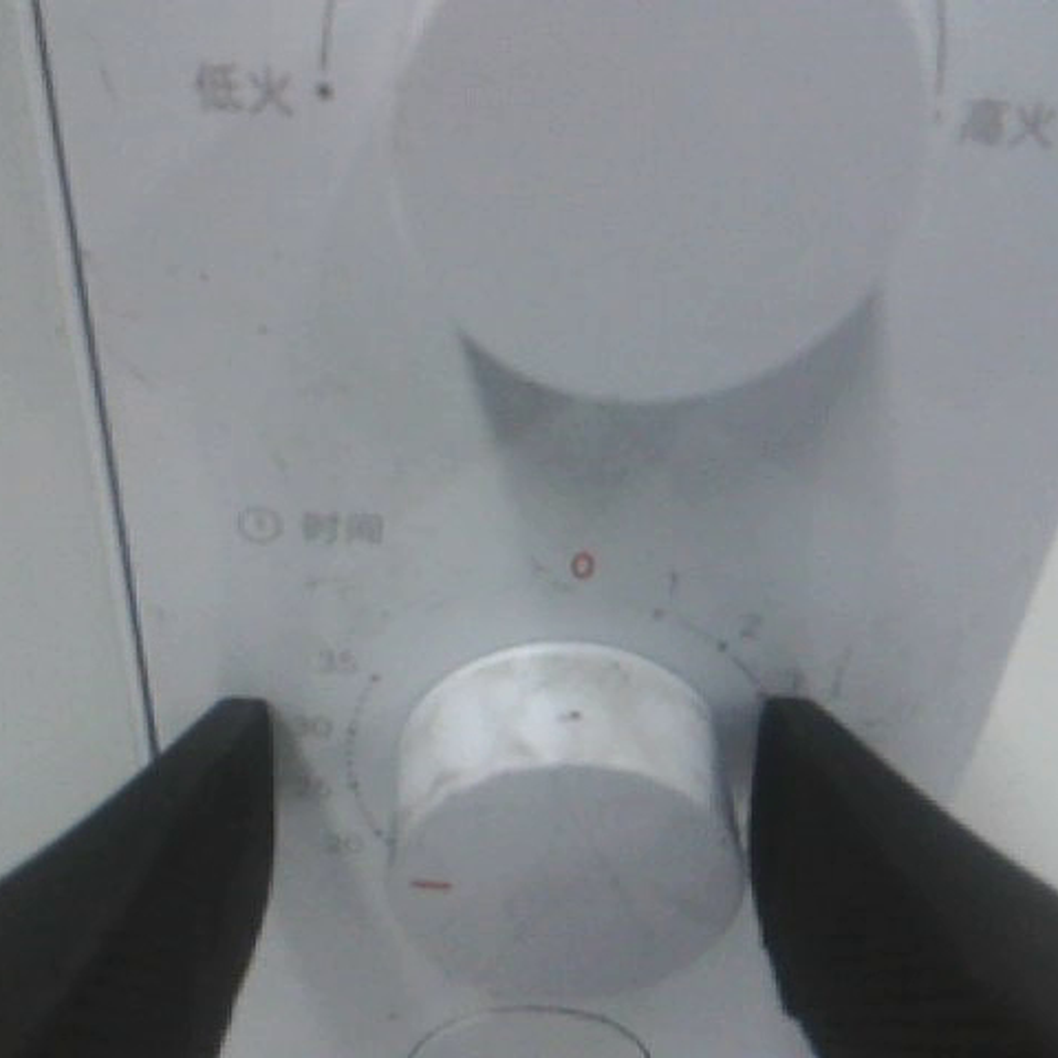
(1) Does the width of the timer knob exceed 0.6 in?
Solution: yes
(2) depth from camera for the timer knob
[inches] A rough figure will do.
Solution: 4 in
